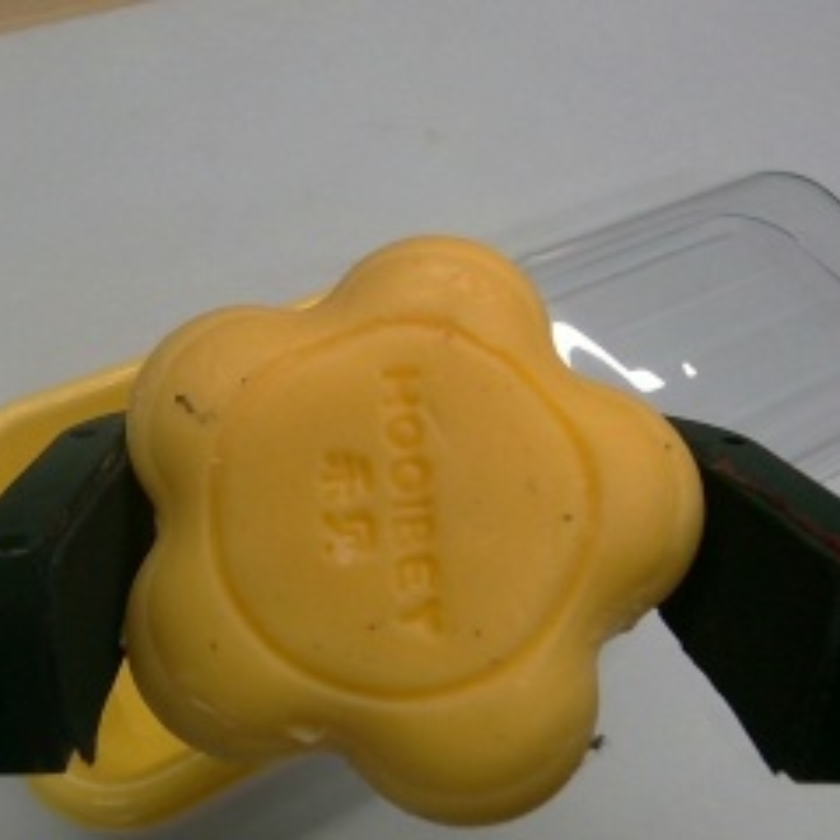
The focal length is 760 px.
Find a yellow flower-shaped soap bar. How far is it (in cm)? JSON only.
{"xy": [428, 498], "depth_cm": 6.4}
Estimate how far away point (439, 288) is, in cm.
7.2
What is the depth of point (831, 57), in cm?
32.3
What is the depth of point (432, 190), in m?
0.266
